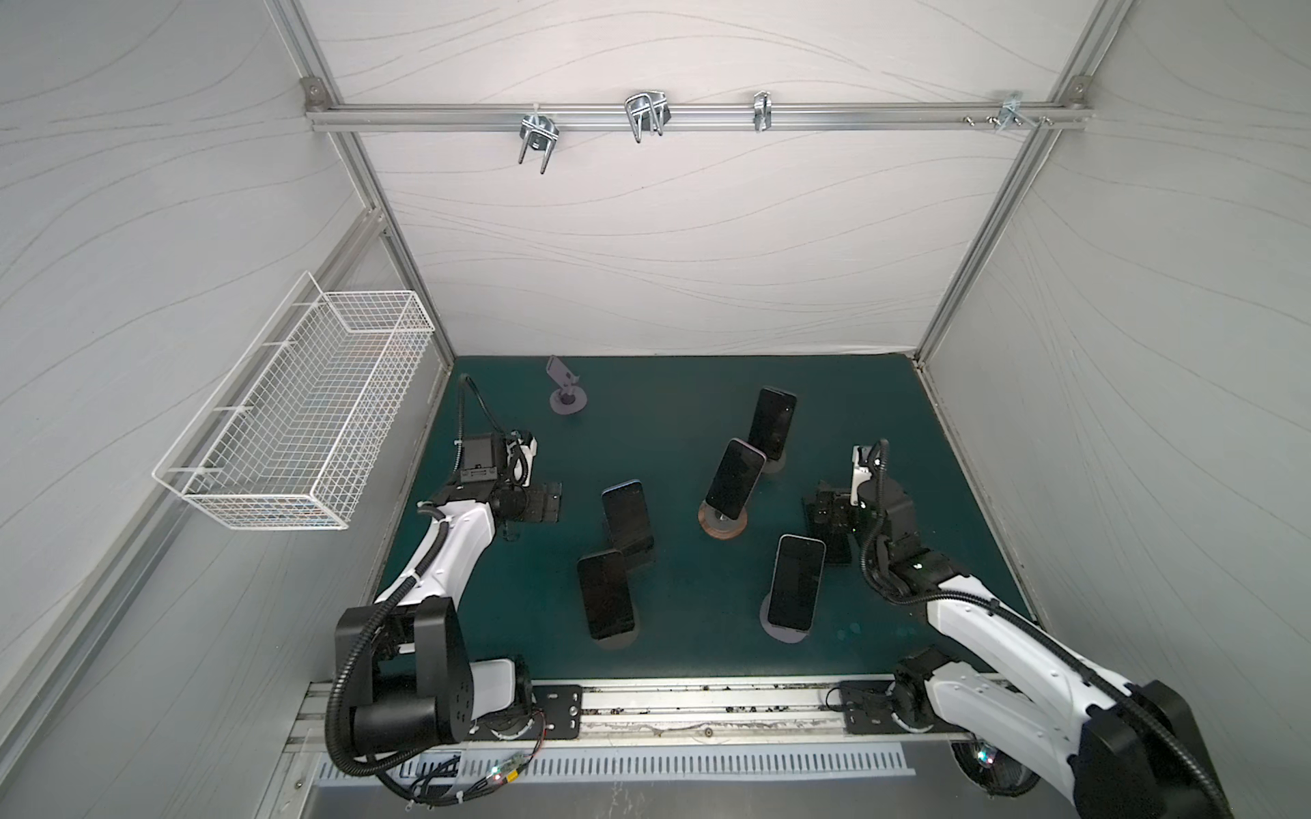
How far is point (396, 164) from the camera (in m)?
0.910
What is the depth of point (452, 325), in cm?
119.7
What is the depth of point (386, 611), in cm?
44.1
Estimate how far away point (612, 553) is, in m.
0.745
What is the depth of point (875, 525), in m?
0.634
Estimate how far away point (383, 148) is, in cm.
88.4
